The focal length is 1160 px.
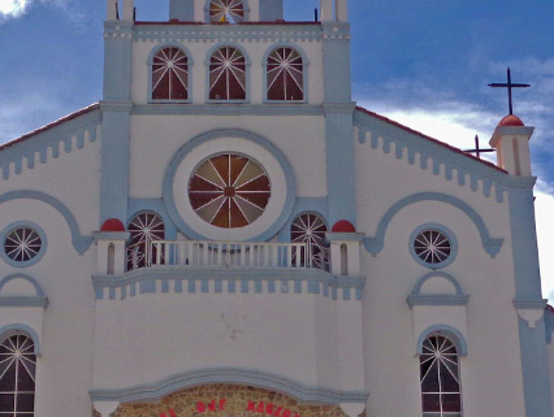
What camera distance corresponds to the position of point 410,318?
84.2 ft

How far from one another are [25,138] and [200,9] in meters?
7.15

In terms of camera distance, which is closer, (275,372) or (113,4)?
(275,372)

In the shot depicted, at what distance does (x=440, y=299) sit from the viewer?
25.7 meters

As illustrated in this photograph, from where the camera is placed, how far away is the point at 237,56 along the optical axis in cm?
2808

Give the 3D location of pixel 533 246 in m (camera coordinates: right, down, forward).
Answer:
(5.85, 0.87, 26.61)

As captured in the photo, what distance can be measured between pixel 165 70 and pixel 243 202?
384 centimetres

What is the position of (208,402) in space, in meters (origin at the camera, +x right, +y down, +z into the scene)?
(-1.42, 4.02, 23.78)

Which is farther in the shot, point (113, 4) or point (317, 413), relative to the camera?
point (113, 4)

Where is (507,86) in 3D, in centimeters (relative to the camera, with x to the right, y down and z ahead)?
(556, -293, 2840)

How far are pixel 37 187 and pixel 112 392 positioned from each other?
555 cm

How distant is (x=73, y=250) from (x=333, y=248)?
5.85 metres

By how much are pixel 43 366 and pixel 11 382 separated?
809mm

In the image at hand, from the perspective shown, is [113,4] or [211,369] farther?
[113,4]

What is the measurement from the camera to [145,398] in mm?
23645

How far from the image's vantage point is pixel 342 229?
25.4 meters

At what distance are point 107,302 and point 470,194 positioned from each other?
881 cm

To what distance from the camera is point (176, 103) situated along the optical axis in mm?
27299

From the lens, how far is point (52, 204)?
86.6 ft

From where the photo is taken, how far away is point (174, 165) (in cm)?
2675

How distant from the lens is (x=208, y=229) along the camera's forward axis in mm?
26280
